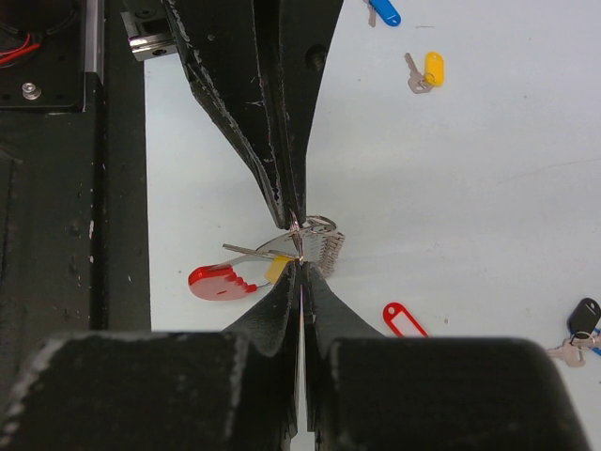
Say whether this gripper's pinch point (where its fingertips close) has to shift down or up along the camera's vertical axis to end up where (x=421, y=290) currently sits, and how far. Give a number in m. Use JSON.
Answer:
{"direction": "down", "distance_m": 0.040}

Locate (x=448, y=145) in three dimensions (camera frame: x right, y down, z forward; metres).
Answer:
(0.151, -0.087, 0.384)

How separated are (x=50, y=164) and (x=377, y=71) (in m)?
0.327

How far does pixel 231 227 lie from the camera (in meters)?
0.315

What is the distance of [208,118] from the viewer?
0.342 metres

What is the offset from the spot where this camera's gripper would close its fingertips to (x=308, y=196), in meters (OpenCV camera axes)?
(0.004, -0.046, 0.188)

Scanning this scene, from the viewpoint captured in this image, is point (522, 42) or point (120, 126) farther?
point (522, 42)

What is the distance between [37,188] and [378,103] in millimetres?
322

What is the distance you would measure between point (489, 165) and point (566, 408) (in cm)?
40.5

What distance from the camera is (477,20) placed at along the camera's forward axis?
1.479 ft

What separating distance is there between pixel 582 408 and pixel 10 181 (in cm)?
52.4

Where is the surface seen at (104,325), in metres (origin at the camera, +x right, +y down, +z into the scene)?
(-0.156, 0.076, 0.283)

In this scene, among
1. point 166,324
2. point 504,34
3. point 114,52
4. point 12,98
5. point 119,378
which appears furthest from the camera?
point 504,34

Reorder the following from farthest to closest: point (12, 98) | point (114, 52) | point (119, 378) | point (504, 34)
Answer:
point (504, 34)
point (114, 52)
point (12, 98)
point (119, 378)

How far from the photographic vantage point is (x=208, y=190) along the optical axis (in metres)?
0.321

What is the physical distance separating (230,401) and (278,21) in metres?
0.103

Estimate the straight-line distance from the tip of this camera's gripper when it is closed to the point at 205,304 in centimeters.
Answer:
17.0

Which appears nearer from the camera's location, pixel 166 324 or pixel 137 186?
pixel 166 324

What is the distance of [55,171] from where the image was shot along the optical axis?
11.76 inches

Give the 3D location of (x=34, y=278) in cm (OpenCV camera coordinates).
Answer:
(-20.4, 3.8, 27.3)

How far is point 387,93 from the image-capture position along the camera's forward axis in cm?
39.0

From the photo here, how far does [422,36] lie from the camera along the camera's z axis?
16.72 inches

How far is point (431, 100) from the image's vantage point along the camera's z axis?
399 mm

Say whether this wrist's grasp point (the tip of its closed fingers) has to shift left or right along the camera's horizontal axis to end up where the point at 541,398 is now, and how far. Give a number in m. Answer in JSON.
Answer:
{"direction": "right", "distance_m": 0.021}

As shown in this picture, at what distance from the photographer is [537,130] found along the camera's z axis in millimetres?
415

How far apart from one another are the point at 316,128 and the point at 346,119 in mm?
34

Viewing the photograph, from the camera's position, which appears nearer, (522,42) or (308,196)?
(308,196)
